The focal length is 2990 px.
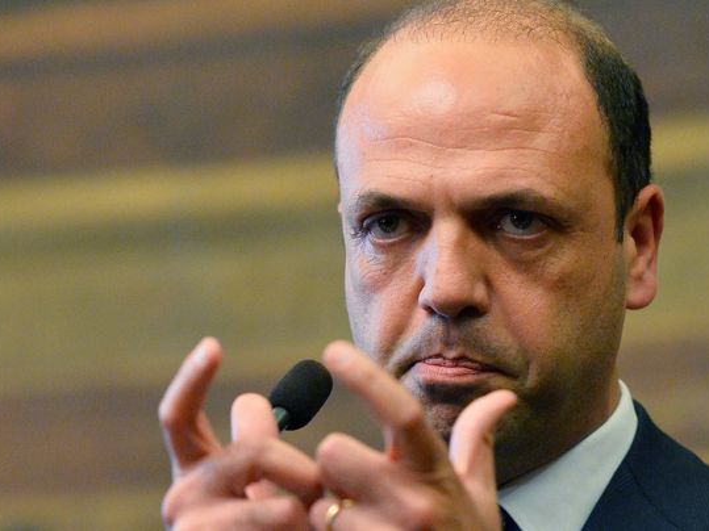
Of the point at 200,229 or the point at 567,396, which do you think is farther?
the point at 200,229

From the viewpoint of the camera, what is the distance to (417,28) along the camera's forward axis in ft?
17.7

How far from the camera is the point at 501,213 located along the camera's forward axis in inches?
195

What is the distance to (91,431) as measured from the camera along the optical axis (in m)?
10.6

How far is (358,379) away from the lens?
326cm

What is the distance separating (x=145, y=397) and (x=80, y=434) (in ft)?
0.87

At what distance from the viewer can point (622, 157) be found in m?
5.32

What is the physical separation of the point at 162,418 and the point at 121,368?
280 inches

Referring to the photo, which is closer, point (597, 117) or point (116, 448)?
point (597, 117)

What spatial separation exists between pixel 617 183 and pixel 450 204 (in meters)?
0.49

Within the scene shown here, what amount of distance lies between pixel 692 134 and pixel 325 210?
1580mm

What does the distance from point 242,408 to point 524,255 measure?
131 centimetres

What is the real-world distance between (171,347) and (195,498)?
691 cm

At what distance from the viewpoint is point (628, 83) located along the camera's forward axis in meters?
5.47

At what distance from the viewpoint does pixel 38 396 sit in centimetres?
1072

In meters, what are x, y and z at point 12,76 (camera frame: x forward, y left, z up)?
(11.11, 1.27, 0.70)

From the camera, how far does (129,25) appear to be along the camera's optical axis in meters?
10.9

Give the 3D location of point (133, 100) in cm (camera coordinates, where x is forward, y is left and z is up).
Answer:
(1077, 80, 59)

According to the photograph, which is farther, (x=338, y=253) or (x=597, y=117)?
(x=338, y=253)

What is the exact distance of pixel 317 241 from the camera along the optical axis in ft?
34.3

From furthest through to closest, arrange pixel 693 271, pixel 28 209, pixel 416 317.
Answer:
pixel 28 209, pixel 693 271, pixel 416 317

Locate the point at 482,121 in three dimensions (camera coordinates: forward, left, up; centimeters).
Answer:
(498, -21, 24)

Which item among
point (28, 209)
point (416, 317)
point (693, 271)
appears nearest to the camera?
point (416, 317)
